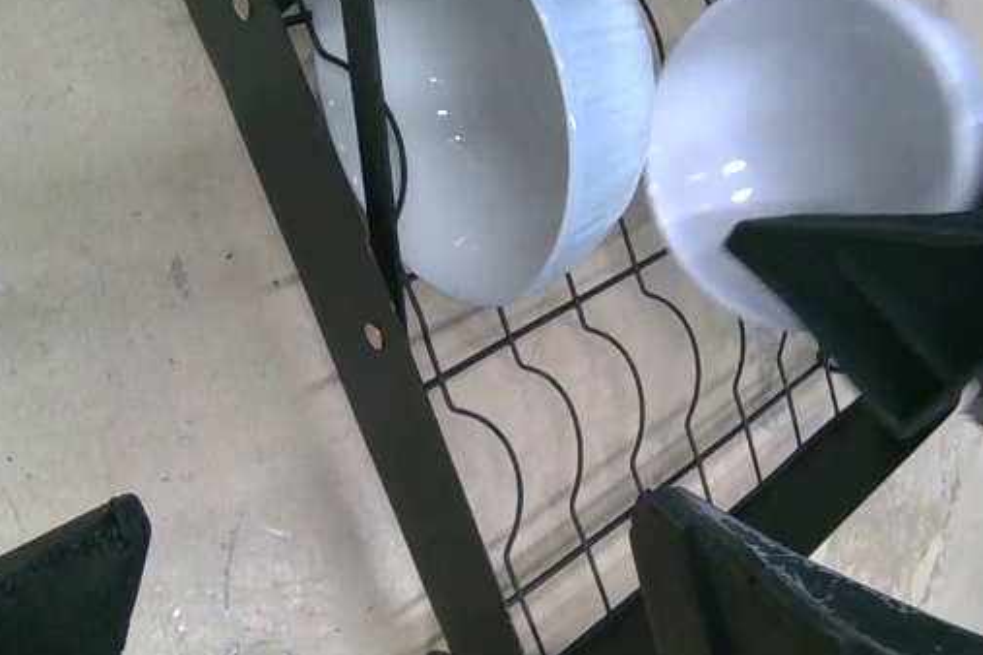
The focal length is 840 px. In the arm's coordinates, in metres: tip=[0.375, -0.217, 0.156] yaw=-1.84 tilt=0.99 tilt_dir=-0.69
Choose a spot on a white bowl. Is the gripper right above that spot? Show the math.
White bowl: at (821, 105)
Spot straight below the gripper: (183, 456)
Offset right in the image ≈ 0.149 m
Offset up in the image ≈ 0.107 m
Image right, in the arm's axes = (cos(yaw), sin(yaw)) = (cos(-1.84), sin(-1.84)) = (-0.266, -0.964)
Image up, in the arm's axes = (-sin(yaw), cos(yaw)) = (0.964, -0.266)
Move = offset right × image right + offset up × image up = 0.149 × (-0.266, -0.964) + 0.107 × (0.964, -0.266) = (0.064, -0.172) m
New position = tip + move = (0.375, -0.217) + (0.064, -0.172) = (0.439, -0.389) m
Distance to move = √(0.064² + (-0.172)²) = 0.184 m
Lined up (within 0.02 m)? 0.184 ≥ 0.02, so no
